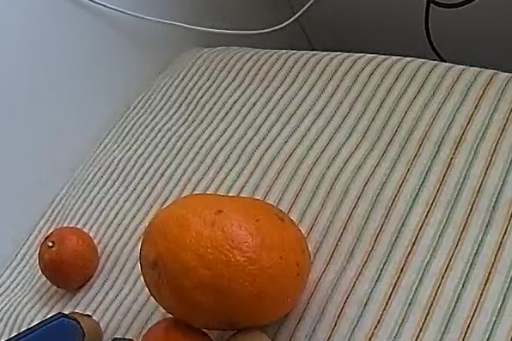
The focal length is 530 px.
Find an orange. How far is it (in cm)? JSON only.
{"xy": [220, 260], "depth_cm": 19.8}
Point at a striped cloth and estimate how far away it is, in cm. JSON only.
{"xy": [478, 214], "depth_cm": 23.2}
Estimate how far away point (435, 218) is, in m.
0.24
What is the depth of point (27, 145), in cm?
35.5
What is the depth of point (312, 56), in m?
0.35
